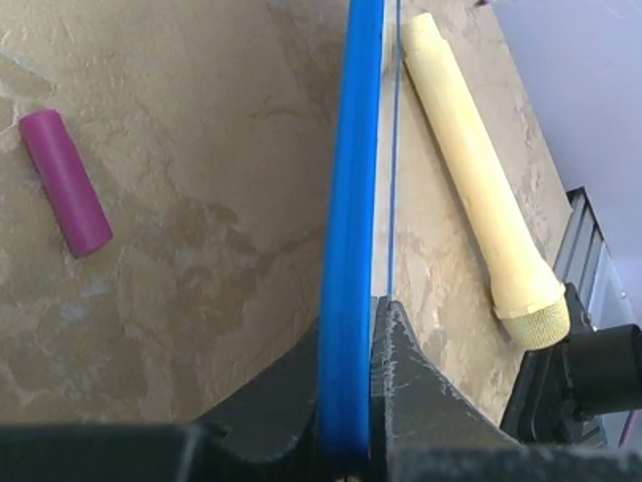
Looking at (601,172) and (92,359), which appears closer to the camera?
(92,359)

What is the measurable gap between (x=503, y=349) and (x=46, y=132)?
32.8 cm

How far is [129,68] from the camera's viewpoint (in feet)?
0.735

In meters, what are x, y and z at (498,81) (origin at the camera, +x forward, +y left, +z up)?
(0.564, -0.168, 0.151)

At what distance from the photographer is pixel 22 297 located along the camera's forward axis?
0.580ft

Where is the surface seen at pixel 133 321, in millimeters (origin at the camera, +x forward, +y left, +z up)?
(201, 57, -25)

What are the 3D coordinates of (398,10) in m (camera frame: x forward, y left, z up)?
(0.420, -0.054, 0.161)

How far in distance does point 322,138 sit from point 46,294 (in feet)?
0.527

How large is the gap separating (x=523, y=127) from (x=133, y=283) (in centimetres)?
48.5

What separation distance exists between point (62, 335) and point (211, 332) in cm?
5.3

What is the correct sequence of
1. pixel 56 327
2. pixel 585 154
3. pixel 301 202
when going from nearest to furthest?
1. pixel 56 327
2. pixel 301 202
3. pixel 585 154

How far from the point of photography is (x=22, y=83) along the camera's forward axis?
192 mm

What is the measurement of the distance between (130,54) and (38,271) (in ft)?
0.287

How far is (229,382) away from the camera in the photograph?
0.736 feet

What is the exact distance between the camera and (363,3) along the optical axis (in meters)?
0.094

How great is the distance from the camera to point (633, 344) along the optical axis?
0.424 meters

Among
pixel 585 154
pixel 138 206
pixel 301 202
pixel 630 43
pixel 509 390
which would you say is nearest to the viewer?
pixel 138 206

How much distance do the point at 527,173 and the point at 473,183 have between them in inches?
7.53

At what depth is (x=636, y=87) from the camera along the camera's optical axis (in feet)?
2.016

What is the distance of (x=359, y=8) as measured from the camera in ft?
0.306

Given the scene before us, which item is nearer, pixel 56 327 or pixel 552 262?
pixel 56 327

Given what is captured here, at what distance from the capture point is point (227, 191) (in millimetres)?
247

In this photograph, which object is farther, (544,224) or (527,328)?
(544,224)
